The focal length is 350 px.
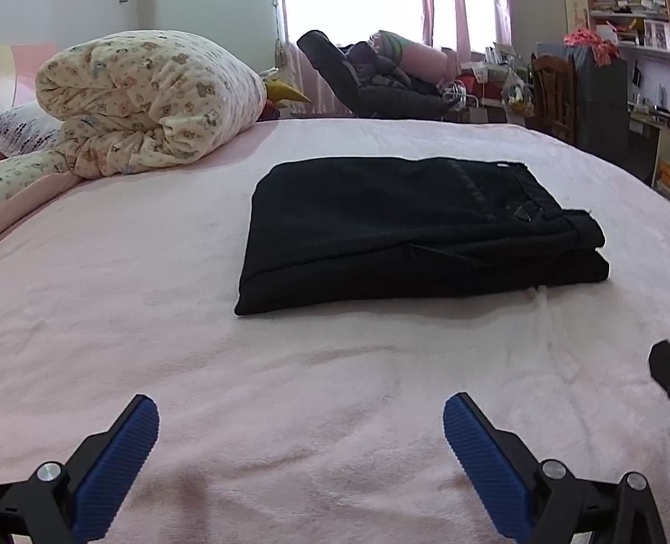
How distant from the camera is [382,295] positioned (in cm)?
23.0

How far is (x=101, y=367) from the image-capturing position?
174 mm

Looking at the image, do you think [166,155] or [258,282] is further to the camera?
[166,155]

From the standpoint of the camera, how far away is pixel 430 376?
0.172 m

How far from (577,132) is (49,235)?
217.5 cm

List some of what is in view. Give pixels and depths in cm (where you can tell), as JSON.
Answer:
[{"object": "bed", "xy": [303, 374], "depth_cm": 17.5}, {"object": "black pants", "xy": [410, 227]}, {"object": "rolled bear-print quilt", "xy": [146, 102], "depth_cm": 57.6}]

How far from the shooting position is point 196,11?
1.790 meters

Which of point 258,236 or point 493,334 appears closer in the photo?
point 493,334

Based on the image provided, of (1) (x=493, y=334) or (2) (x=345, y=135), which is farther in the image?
(2) (x=345, y=135)

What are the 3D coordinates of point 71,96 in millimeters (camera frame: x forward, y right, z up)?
(550, -582, 423)

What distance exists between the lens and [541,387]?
160 mm

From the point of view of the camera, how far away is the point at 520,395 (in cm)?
15.6

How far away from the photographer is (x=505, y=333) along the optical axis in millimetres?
200

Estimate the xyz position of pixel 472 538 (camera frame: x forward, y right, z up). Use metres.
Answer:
(0.093, 0.054, -0.095)

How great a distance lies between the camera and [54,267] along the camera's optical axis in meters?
0.295

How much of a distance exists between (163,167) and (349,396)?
64.5 cm

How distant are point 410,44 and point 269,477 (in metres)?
1.896

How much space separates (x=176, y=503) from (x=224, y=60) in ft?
2.922
